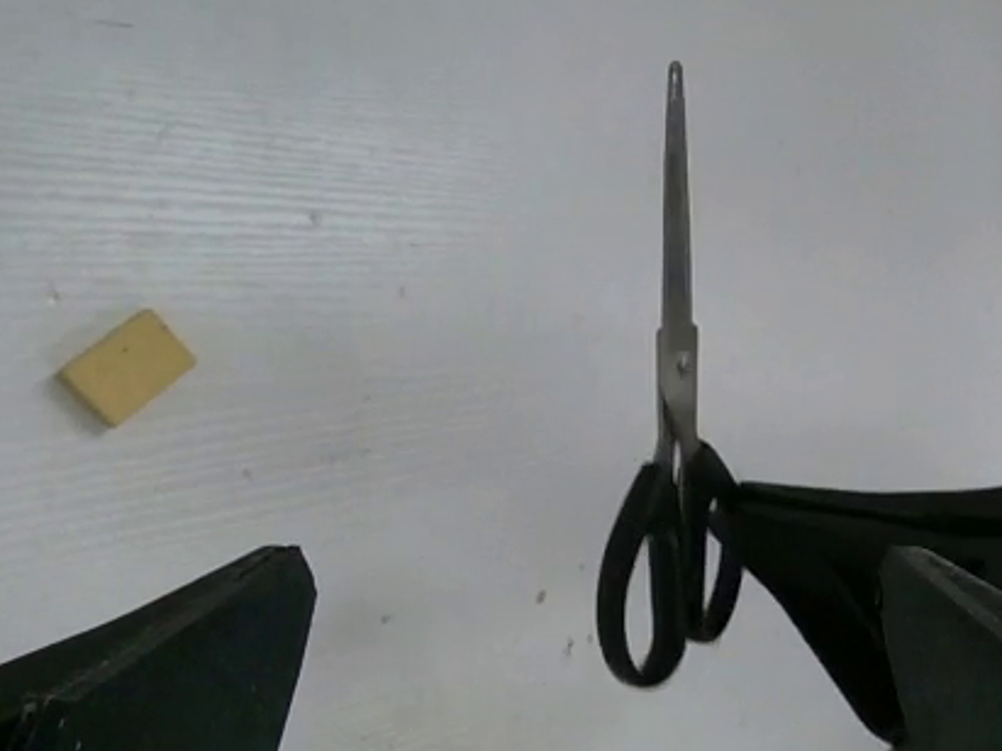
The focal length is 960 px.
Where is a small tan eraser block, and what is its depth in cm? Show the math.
Position in the image: (132, 364)
Opposite edges: (83, 402), (171, 333)
Size in pixels = sqrt((171 - 83)^2 + (402 - 333)^2) = 112 px
Real size: about 3.3 cm
Distance = focal length * real size / size in pixels = 960 * 3.3 / 112 = 28.3 cm
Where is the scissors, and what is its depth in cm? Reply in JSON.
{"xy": [664, 515], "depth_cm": 24.5}
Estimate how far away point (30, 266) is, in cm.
28.0
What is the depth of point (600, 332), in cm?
42.2
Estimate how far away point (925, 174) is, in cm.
59.1
